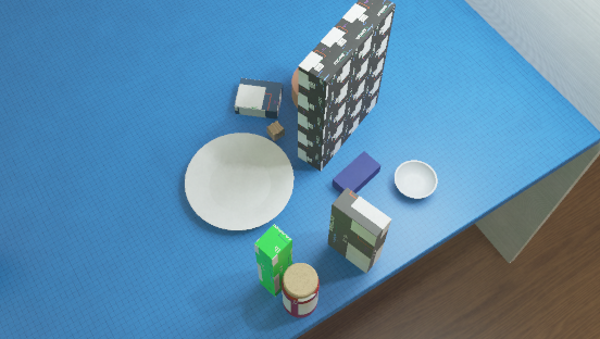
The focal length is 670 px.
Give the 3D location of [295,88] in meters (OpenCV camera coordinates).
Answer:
(-0.010, -0.163, 1.341)

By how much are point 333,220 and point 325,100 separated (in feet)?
0.66

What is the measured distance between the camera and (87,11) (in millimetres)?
1496

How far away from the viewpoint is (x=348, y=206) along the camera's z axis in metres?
1.08

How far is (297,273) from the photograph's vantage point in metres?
1.08

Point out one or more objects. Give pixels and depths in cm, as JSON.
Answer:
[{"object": "block", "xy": [357, 174], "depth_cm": 127.4}, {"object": "jar", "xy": [300, 290], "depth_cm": 107.0}, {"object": "box", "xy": [342, 78], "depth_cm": 110.0}, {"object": "bowl", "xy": [415, 179], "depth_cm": 129.6}]

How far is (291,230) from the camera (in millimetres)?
1249

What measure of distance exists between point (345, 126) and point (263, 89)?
200 mm

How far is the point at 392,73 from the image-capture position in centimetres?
141.8

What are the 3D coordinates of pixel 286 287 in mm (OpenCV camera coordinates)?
(-22, 188, 1073)

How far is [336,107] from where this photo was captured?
45.53 inches

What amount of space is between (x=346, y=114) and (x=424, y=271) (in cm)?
87.1

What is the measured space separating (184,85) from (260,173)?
0.884 ft

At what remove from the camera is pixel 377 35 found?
3.703 ft

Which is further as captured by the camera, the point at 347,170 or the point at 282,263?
the point at 347,170

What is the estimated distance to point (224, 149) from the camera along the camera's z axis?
4.316 ft
